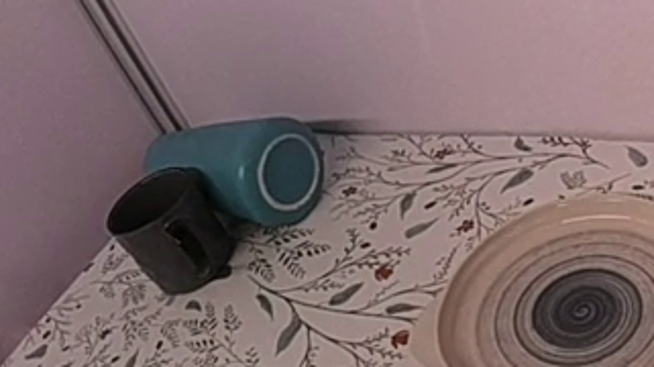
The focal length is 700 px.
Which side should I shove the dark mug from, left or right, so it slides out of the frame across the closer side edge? Right.
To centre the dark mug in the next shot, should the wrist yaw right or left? Left.
